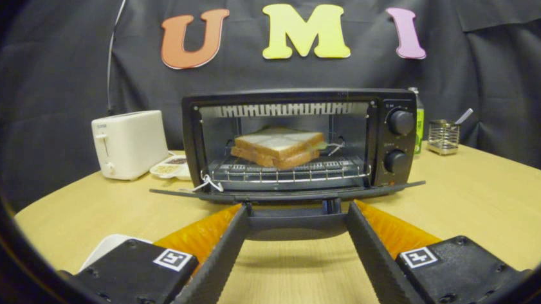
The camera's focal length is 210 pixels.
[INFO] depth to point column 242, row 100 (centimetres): 25
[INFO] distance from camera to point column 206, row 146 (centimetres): 28
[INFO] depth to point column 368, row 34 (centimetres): 65
